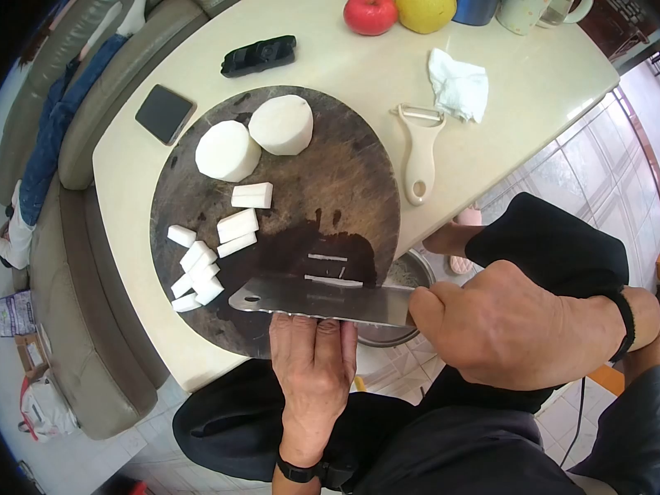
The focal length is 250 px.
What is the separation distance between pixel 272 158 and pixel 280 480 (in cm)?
38.8

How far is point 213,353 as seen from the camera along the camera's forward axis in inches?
12.05

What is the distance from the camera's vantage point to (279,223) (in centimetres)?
25.1

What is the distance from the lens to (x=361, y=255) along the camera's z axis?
0.236m

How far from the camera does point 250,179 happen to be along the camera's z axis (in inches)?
10.11

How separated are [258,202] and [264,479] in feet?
1.254

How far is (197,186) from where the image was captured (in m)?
0.270

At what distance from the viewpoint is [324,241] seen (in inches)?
9.56

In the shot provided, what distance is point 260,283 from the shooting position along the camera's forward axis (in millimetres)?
255

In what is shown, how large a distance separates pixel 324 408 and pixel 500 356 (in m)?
0.162

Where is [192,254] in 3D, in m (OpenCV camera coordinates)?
(-0.155, 0.006, 0.255)

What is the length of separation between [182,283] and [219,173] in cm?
13.4

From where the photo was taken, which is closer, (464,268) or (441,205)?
(441,205)

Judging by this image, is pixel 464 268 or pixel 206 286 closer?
pixel 206 286

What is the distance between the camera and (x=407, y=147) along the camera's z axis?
269mm

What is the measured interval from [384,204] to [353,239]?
0.145 ft

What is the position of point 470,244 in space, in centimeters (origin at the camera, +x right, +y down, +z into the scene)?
(25.6, -0.8, 41.5)

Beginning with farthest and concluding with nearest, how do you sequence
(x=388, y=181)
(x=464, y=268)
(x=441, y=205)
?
(x=464, y=268), (x=441, y=205), (x=388, y=181)

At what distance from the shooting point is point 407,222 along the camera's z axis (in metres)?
0.266

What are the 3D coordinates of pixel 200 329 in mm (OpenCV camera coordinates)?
(-159, 96, 268)

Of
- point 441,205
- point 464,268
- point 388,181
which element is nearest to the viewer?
point 388,181

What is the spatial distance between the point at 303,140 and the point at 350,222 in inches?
3.54
